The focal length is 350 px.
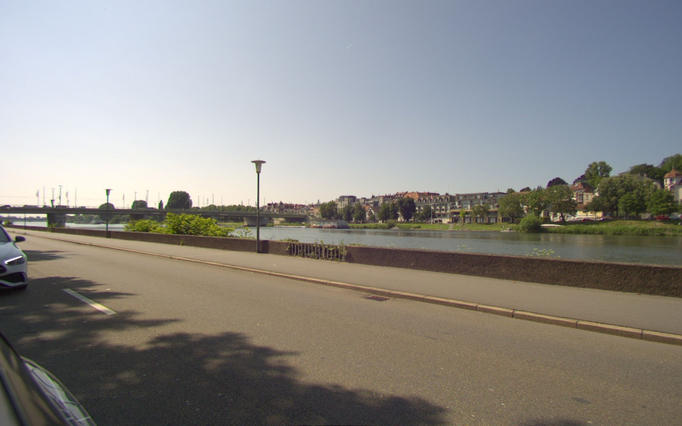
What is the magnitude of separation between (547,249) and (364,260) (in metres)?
5.14

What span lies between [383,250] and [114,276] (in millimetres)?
7591

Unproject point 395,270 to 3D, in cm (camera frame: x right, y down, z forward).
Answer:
(169, 163, 1007)

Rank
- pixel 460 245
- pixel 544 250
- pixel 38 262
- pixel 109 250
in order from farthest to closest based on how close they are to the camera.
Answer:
1. pixel 109 250
2. pixel 38 262
3. pixel 460 245
4. pixel 544 250

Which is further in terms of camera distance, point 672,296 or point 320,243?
point 320,243

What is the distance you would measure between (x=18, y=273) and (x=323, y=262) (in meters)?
7.67

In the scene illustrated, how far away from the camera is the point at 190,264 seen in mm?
12677

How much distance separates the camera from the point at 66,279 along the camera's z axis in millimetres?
8700

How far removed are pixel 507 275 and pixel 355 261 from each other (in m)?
4.74

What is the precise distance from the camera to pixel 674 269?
6.68m

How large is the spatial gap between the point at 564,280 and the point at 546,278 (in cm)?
35

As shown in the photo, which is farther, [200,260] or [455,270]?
[200,260]

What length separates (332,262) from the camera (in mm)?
12038

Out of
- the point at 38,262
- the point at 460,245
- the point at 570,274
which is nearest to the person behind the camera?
the point at 570,274

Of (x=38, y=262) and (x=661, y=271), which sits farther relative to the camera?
(x=38, y=262)

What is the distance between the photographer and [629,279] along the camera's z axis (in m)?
7.11

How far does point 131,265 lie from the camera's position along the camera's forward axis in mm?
11904

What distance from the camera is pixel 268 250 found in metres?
14.9

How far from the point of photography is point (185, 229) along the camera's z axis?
73.2 feet

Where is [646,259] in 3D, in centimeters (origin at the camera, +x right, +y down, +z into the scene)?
(710, 107, 809)

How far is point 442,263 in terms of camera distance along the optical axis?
978 centimetres

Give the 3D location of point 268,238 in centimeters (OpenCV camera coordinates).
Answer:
(-342, 131, 1788)

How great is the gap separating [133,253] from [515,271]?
16130 mm
